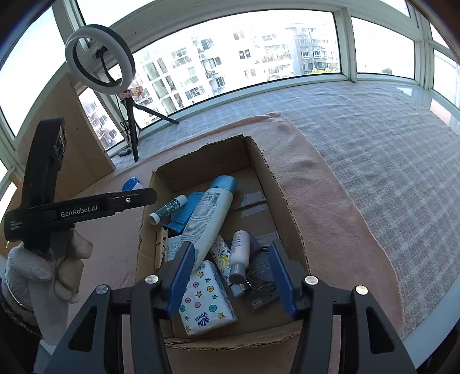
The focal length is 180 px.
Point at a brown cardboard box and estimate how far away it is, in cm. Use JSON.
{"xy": [259, 209], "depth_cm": 24.4}
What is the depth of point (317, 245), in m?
0.19
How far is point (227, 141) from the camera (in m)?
0.27
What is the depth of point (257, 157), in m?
0.24
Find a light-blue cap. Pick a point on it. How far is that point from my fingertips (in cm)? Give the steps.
Where the fingertips would meet: at (232, 248), depth ≈ 12.9 cm
Light-blue cap: at (226, 182), depth ≈ 24.6 cm
Ahead = object depth - fingertip depth = 24.6 - 12.9 = 11.7 cm
Right of the fingertips ≈ -0.8 cm
Down from the fingertips ≈ -6.1 cm
Straight-line distance = sqrt(ahead^2 + right^2 + down^2) = sqrt(11.7^2 + (-0.8)^2 + (-6.1)^2) = 13.2 cm
